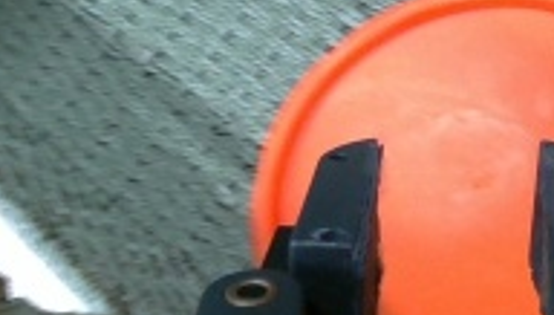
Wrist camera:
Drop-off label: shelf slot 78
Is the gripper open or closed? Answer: The gripper is open, with a wide gap between its two jaws.
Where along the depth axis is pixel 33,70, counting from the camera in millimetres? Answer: 330
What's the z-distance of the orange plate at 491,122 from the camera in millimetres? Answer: 199
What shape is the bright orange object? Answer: It looks round, with a raised rim.
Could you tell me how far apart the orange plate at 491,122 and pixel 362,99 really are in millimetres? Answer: 47
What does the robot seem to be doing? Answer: The gripper seems to be positioned over an orange plate-like object, perhaps to pick it up or to place something on it.
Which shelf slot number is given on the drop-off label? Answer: The drop-off label gives shelf slot 78.
